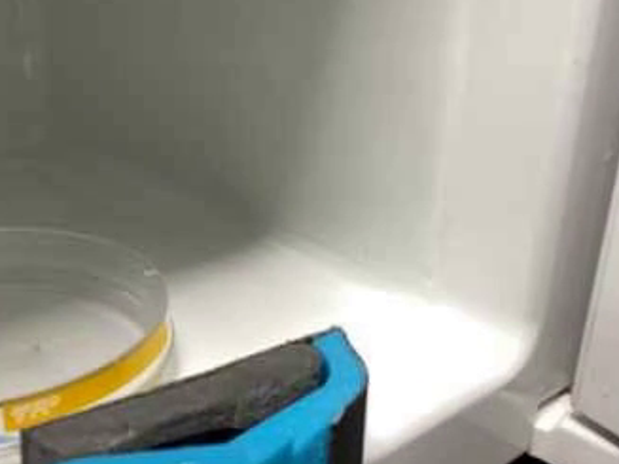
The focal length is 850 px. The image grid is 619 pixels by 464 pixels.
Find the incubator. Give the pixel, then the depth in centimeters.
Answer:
(371, 91), 24.1 centimeters

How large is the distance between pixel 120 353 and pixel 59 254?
0.054 m

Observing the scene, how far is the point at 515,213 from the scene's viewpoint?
8.52 inches

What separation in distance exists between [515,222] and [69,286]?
0.420 ft

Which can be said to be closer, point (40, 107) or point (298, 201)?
point (298, 201)

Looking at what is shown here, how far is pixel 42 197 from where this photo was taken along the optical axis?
1.066 ft

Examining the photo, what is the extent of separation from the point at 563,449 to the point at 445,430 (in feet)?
0.158

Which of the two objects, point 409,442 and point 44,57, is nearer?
point 409,442

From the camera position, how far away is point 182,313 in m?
0.245

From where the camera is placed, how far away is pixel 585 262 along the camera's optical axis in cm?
22.0

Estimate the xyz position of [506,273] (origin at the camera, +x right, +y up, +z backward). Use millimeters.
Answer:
(49, -11, -223)

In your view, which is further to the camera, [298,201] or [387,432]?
[298,201]

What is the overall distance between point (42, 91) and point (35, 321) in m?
0.179

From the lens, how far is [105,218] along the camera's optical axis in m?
0.306

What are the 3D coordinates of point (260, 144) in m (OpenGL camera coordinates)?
(-0.016, 0.029, -0.284)

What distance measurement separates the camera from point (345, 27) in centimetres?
24.3

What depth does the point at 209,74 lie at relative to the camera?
0.296m

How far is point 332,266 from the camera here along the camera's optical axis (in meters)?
0.269
